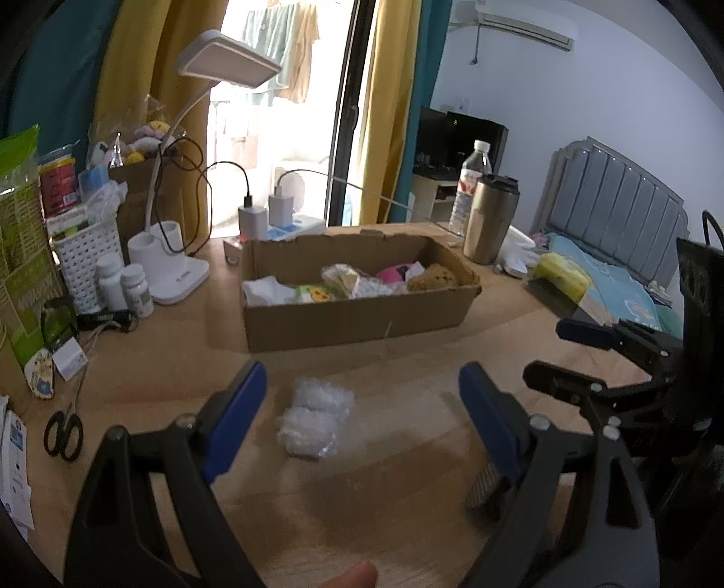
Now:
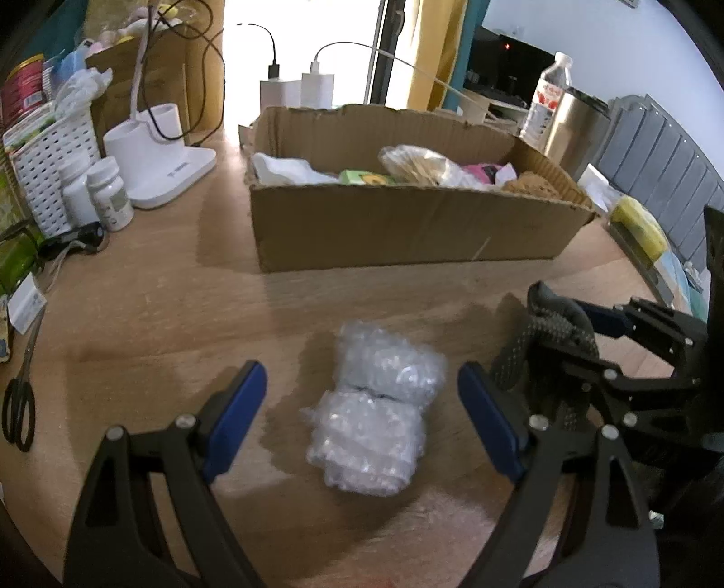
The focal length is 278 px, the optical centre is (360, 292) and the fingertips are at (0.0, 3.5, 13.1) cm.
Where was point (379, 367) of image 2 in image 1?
[313, 395]
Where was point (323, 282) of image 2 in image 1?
[287, 358]
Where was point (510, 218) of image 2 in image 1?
[401, 308]
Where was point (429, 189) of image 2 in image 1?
[344, 301]
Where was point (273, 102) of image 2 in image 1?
[249, 233]
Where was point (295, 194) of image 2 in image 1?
[268, 311]
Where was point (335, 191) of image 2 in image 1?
[288, 309]
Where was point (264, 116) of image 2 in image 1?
[244, 246]
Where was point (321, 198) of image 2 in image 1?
[281, 312]
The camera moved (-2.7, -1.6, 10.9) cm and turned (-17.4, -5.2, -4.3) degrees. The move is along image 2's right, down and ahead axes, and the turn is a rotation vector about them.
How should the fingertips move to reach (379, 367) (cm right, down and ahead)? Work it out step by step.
In image 1: (313, 395)
Lens distortion: too large to triangulate
Depth: about 10.4 cm
Right of the camera = (x - centre x) * depth / focal length = (379 - 360) * 10.4 / 278 = 0.7 cm
Down from the camera = (y - centre y) * depth / focal length = (367 - 292) * 10.4 / 278 = 2.8 cm
From the fingertips = (right, down, depth) - fingertips = (0.7, 2.8, 10.4) - (0.0, 3.5, 13.1) = (0.7, -0.7, -2.7) cm
Is that point where the fingertips would close? maybe
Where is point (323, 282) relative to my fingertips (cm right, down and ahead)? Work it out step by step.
In image 1: (287, 358)
Lens distortion: too large to triangulate
Depth: about 16.5 cm
Right of the camera = (x - centre x) * depth / focal length = (323 - 360) * 16.5 / 278 = -2.2 cm
Down from the camera = (y - centre y) * depth / focal length = (282 - 292) * 16.5 / 278 = -0.6 cm
From the fingertips = (right, down, depth) - fingertips = (-2.2, -0.6, 16.5) - (0.0, 3.5, 13.1) = (-2.2, -4.1, 3.4) cm
Is that point where the fingertips would close? no
